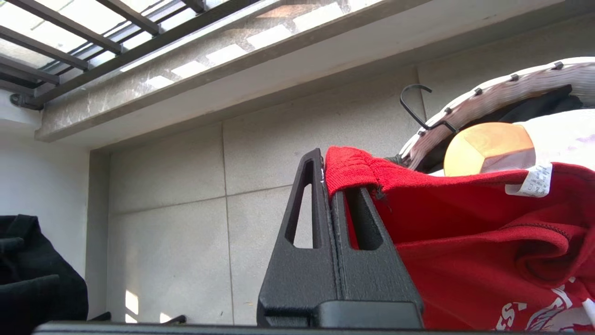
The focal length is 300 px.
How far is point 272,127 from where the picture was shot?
91.9 cm

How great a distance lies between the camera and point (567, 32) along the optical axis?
0.627 m

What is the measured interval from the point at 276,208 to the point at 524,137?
645mm

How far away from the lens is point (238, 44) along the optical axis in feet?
2.122

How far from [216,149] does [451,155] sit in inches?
30.48

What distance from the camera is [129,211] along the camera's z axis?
1166 mm

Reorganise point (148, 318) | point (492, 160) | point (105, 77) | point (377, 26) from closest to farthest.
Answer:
point (492, 160) < point (377, 26) < point (105, 77) < point (148, 318)

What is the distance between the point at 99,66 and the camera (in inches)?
30.28

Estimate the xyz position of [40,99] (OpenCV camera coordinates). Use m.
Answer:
(-0.773, -0.216, 0.910)

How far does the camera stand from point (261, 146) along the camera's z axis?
93.1 cm

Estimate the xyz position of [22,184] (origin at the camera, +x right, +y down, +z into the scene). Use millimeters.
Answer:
(-901, 43, 993)

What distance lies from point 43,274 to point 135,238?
0.821 metres

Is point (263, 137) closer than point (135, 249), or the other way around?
point (263, 137)

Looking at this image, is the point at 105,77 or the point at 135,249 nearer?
the point at 105,77

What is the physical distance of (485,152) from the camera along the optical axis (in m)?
0.364

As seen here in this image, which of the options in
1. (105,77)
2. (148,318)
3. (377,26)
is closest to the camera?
(377,26)

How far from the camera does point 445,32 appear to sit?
0.635 meters

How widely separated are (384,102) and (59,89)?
2.958 feet

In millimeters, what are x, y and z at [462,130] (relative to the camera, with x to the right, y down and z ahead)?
(214, -52, 386)

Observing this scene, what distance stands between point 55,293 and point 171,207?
0.734 m

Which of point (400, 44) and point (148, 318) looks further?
point (148, 318)

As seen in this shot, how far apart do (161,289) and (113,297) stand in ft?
0.893

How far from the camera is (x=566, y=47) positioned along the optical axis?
626 millimetres
